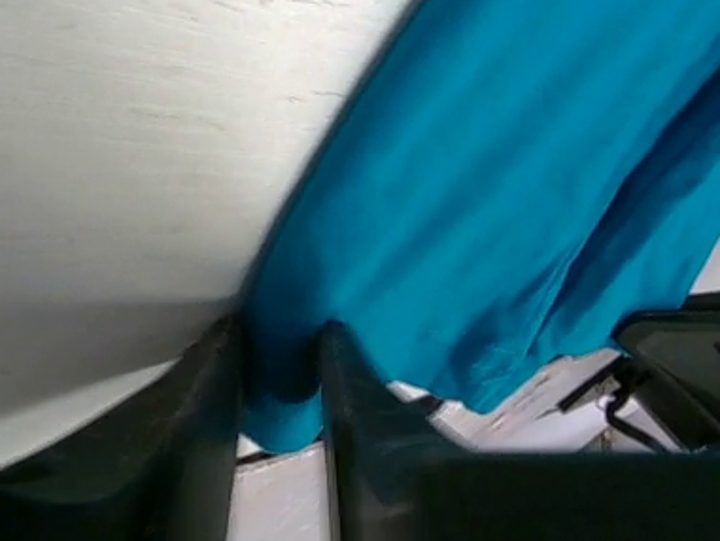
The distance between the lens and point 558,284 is 21.3 cm.
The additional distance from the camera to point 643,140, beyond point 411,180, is 4.9 cm.
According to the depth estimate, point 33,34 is 7.5 cm from the camera.
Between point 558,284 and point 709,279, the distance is 28.2 cm.
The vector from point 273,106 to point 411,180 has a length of 3.6 cm.
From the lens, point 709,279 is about 45.2 cm away.
